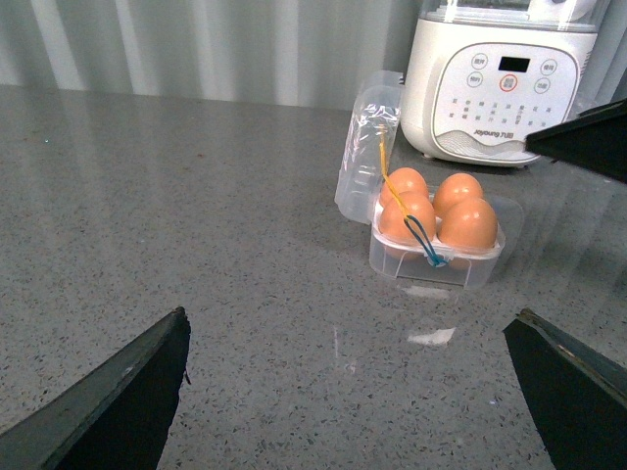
What's the depth of pixel [60, 384] in this frame? Measure in cm. Leave out the unit.
Answer: 21
distance from camera to pixel [146, 445]? Measure in cm. Leave out the unit.
Answer: 8
Tell me how far into the scene pixel [487, 253] sits, measured from the camera. Measure in cm. Leave out the unit.
Answer: 29
How much distance separates the camera from pixel [555, 288]? Measure in cm. Leave out the unit.
Answer: 31
Please tell me the depth of pixel [62, 212] as seen from the camera. Measure in cm. Leave out the unit.
Answer: 37
Please report the distance between the lens and pixel [529, 381]. Measure in cm. Leave out the unit.
Answer: 9
